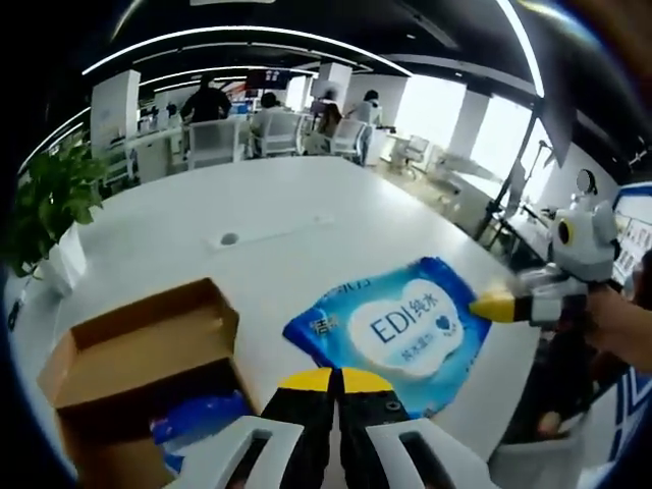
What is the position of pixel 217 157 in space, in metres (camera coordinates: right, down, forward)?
(-1.085, -0.979, 1.554)

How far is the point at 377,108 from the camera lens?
2.540 m

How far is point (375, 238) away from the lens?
506 mm

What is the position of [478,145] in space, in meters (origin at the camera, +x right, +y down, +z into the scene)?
(2.863, -2.419, 3.122)

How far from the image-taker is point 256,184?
635 mm

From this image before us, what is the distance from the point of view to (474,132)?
3.080 meters

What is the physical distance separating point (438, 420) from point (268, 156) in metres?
2.687

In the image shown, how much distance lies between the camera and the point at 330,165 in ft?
2.985

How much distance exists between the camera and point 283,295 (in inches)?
13.15

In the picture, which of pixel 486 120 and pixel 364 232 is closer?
pixel 364 232

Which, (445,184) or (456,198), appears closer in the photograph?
(456,198)

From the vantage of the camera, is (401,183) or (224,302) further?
(401,183)

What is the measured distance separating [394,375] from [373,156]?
13.507 ft

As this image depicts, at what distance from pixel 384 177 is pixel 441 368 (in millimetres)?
3661

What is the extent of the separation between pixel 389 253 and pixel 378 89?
5887 mm

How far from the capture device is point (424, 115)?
3669 millimetres

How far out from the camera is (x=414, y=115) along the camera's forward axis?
150.95 inches
